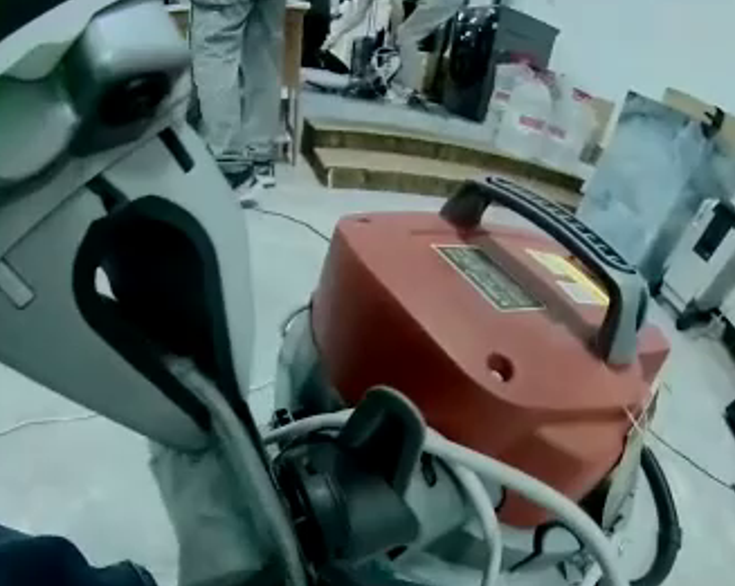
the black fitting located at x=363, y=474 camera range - 12 cm.
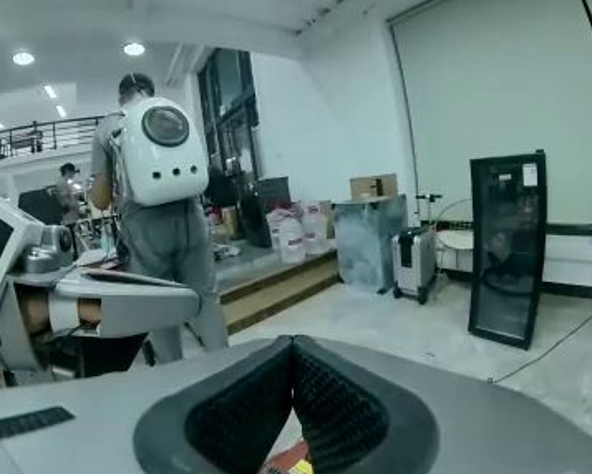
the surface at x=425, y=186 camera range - 231 cm.
